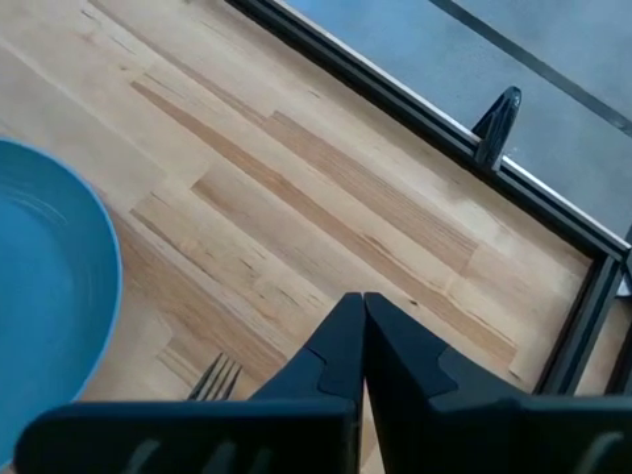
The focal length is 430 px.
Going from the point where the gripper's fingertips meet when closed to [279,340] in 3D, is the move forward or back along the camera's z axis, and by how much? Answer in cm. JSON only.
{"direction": "forward", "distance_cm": 22.9}

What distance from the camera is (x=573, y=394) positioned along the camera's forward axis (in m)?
0.343

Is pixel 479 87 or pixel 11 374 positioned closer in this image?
pixel 11 374

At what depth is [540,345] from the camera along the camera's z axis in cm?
36.7

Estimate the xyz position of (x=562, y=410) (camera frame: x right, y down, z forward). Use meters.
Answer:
(0.020, 0.014, 0.035)

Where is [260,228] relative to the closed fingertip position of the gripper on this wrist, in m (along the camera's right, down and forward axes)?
(-0.061, -0.026, 0.260)

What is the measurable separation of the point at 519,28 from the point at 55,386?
2170mm

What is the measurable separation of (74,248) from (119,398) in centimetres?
11.7

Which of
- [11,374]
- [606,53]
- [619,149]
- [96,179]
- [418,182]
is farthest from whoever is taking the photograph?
[606,53]

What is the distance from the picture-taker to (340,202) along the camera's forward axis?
389 mm

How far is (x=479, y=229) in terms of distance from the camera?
400 millimetres

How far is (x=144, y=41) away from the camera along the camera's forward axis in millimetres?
421

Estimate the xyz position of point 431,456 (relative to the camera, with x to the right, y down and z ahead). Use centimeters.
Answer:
(1.6, 3.0, 5.8)

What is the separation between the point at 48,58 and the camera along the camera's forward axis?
0.398 m

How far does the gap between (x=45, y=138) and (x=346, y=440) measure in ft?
1.376

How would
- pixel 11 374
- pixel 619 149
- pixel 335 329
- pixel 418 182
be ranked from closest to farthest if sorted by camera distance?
1. pixel 335 329
2. pixel 11 374
3. pixel 418 182
4. pixel 619 149

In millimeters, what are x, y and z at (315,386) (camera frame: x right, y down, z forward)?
(0, 22, 62)

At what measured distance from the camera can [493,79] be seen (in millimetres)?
1726

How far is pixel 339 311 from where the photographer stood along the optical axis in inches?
3.64

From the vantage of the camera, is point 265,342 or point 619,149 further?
point 619,149

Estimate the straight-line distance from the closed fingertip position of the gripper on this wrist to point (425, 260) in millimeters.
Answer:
285

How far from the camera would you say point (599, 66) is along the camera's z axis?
6.073ft

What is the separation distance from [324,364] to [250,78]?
1.319 ft

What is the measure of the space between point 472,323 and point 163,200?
11.17 inches

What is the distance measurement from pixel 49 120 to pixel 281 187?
21.0 centimetres

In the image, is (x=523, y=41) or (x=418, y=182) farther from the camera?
(x=523, y=41)

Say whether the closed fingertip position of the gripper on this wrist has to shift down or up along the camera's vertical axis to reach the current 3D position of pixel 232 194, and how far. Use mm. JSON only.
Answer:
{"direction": "up", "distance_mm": 56}
